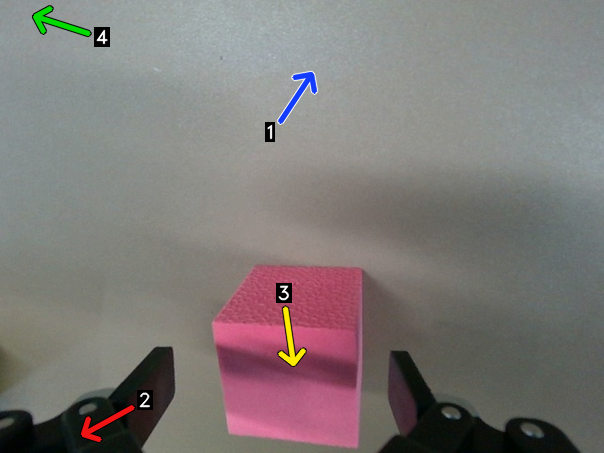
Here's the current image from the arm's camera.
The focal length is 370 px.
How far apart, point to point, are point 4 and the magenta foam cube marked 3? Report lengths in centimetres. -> 21.1 cm
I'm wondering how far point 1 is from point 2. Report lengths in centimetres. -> 15.9 cm
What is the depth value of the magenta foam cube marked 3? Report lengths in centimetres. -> 15.2 cm
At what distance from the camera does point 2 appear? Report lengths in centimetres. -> 9.2 cm
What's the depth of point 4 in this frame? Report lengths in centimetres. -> 18.2 cm
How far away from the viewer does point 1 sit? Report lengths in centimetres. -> 17.1 cm
